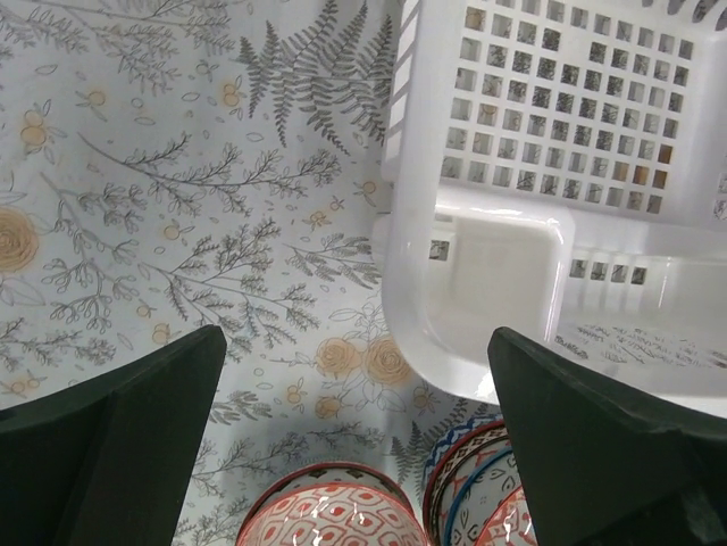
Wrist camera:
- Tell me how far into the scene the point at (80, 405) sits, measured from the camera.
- approximately 8.1 cm
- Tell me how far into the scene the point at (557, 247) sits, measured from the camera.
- approximately 22.9 cm
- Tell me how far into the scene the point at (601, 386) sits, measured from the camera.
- approximately 9.3 cm
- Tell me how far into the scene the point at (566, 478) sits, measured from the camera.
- approximately 9.5 cm
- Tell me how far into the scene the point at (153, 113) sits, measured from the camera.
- approximately 27.2 cm
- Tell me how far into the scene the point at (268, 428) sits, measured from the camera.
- approximately 31.7 cm
